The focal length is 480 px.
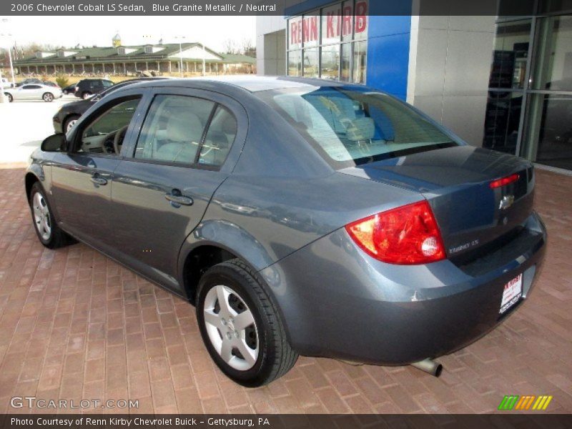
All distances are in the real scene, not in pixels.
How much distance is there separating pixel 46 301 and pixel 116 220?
3.41 ft

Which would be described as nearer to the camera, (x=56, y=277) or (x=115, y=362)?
(x=115, y=362)

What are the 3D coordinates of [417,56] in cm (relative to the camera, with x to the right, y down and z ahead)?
(227, -271, 825)

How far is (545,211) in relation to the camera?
6.05 meters

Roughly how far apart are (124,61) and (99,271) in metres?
81.4

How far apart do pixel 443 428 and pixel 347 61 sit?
10544mm

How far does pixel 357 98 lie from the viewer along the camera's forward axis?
3.14 meters

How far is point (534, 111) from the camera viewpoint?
932 cm

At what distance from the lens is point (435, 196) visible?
211cm

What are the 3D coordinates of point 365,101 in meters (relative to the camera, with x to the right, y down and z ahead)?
(0.52, -0.74, 3.13)

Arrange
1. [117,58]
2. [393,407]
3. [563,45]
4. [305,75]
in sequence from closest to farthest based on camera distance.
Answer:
[393,407]
[563,45]
[305,75]
[117,58]

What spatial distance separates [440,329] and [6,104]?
36.5m

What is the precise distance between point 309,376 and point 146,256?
4.44 ft

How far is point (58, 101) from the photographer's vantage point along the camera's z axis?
3569 centimetres

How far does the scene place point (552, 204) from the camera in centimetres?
645

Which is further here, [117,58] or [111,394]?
[117,58]

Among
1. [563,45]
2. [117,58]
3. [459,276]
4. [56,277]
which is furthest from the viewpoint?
[117,58]

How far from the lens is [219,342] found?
9.32 feet

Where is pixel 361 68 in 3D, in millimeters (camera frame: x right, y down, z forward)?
(1741, -3357, 11055)

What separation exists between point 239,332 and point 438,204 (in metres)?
1.28

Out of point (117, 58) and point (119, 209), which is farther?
point (117, 58)

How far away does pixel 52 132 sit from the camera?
1559 cm

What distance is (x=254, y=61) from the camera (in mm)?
76938
